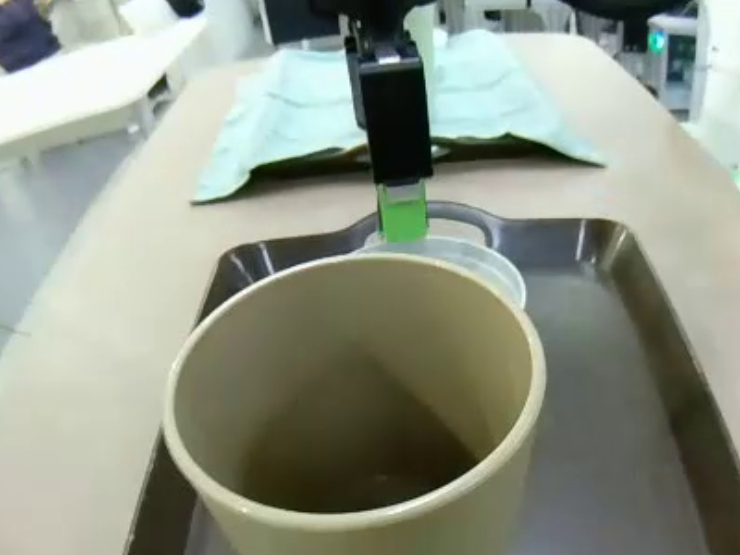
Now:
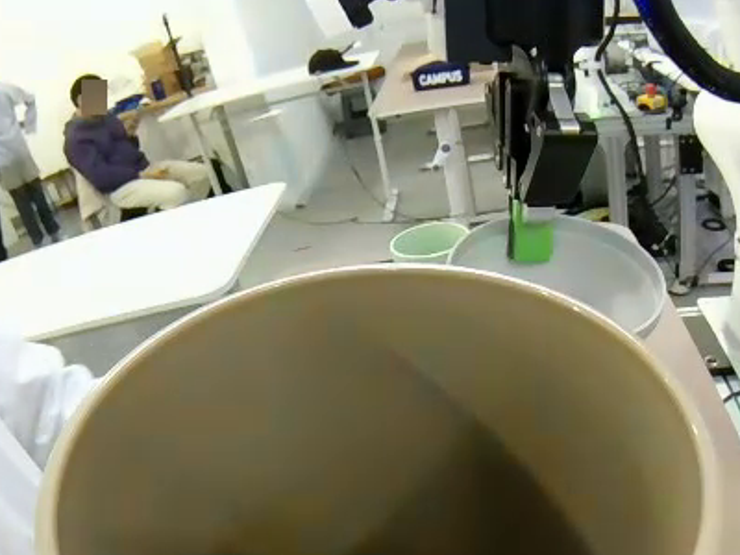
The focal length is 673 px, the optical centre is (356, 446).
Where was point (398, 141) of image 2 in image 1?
hidden
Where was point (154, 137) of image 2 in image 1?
[68, 21]
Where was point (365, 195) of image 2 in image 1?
hidden
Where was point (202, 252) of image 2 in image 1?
[113, 74]
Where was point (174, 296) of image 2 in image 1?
[79, 110]
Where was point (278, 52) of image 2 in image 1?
out of view
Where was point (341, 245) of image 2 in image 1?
hidden
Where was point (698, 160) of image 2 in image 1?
[641, 39]
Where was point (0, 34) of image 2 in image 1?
out of view
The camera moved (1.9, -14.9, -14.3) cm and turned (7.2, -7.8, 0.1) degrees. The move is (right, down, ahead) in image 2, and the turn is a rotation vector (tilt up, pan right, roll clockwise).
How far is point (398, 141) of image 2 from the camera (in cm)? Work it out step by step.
Match in image 1: hidden, so can't triangulate
Depth ≈ 455.6 cm
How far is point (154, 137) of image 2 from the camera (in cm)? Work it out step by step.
Match in image 1: (68, 21)
Lens distortion: too large to triangulate
Depth ≈ 388.3 cm
